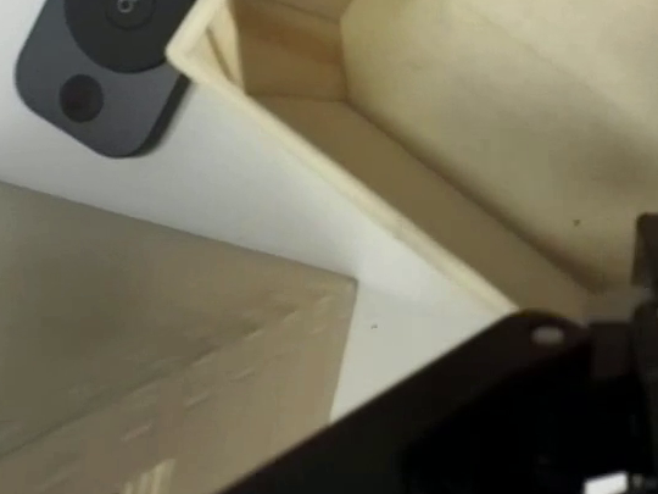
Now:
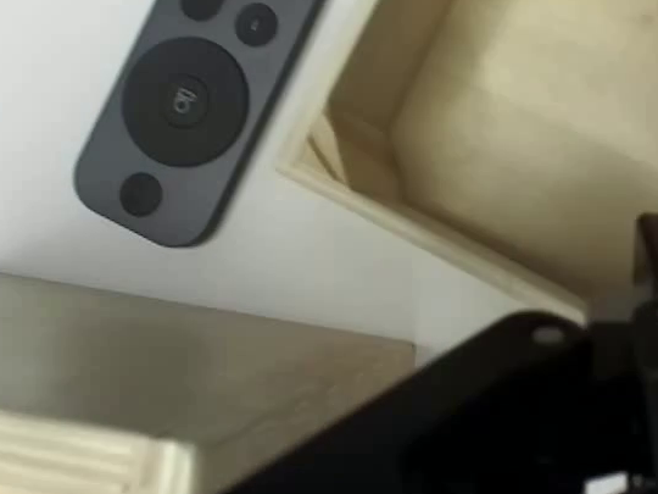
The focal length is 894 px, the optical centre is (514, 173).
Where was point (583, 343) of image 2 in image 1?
on the gripper
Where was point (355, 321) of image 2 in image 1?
[296, 253]
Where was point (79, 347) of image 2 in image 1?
out of view
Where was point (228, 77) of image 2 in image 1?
out of view
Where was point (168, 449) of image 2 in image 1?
out of view
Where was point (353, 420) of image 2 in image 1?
on the gripper
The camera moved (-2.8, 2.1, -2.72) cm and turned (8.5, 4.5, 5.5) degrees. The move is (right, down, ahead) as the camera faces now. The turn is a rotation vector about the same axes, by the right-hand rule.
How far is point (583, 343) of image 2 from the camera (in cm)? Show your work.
Same point in image 1: it moves with the camera, so can't triangulate
Depth by eye ≈ 12.0 cm
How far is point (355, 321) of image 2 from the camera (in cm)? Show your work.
Same point in image 1: (296, 253)
Lens distortion: small
With the camera's turn undone = (296, 253) rotated by (-8.5, -4.5, -5.5) degrees = (229, 418)
Disparity in x = 229 - 355 = -126 px
Pixels from centre = 229 - 514 = -285 px
Depth = (focal length · move right - pixels from centre · move ahead) / disparity = (894 · (-2.8) - (-285) · (-2.72)) / (-126) = (-2503.2 - 775.2) / (-126) = -3278.4 / (-126) = 26.0 cm
